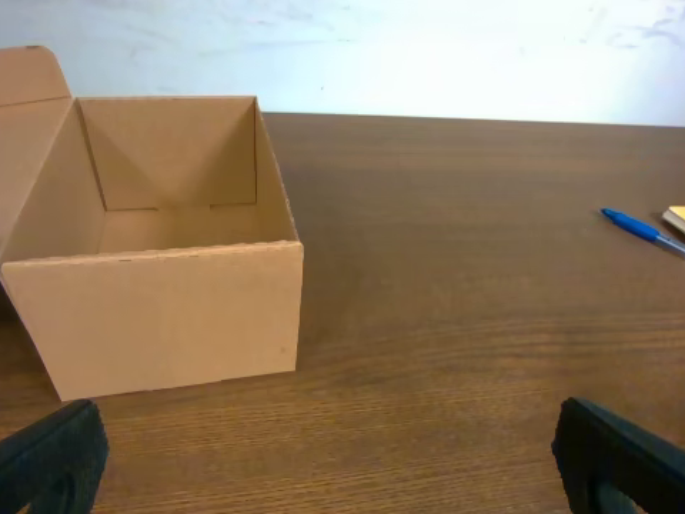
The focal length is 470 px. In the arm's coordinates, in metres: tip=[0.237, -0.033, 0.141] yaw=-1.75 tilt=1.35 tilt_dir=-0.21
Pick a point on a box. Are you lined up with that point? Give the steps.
Box: at (109, 199)
Where the gripper would land if it went straight down: below the picture
Error right in the picture ~ -0.177 m
Error up in the picture ~ 0.279 m
Picture right, in the arm's axes = (cos(yaw), sin(yaw)) = (cos(-1.75), sin(-1.75)) = (-0.178, -0.984)
Picture up, in the arm's axes = (-sin(yaw), cos(yaw)) = (0.984, -0.178)
Move = error right * picture right + error up * picture up = -0.177 * (-0.178, -0.984) + 0.279 * (0.984, -0.178) = (0.306, 0.125) m
Target = tip + move = (0.237, -0.033) + (0.306, 0.125) = (0.543, 0.092) m
Length of the move = sqrt(0.306**2 + 0.125**2) = 0.331 m
Lined up (within 0.02 m)? 0.331 >= 0.02, so no
